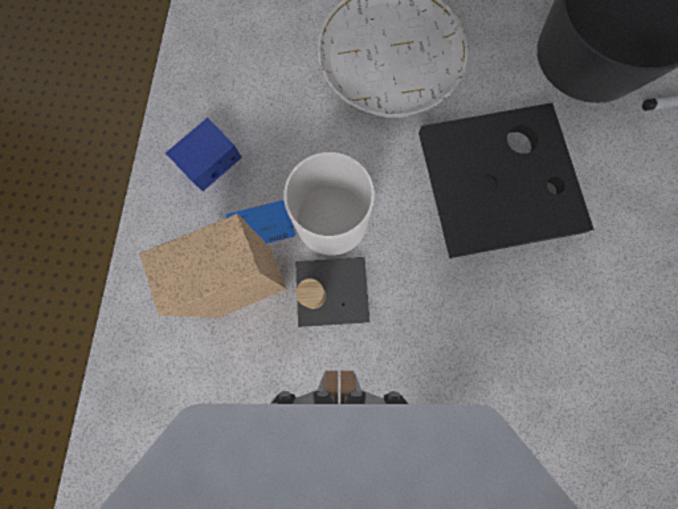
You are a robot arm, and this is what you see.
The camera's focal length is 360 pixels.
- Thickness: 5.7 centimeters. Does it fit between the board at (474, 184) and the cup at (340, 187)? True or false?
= true
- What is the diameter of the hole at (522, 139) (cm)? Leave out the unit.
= 4.1
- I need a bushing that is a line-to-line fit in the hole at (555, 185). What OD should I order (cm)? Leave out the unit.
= 2.4
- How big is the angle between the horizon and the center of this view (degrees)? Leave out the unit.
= 79
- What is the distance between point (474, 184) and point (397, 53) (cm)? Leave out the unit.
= 22.7
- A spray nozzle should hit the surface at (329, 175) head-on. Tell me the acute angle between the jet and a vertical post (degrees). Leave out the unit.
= 90
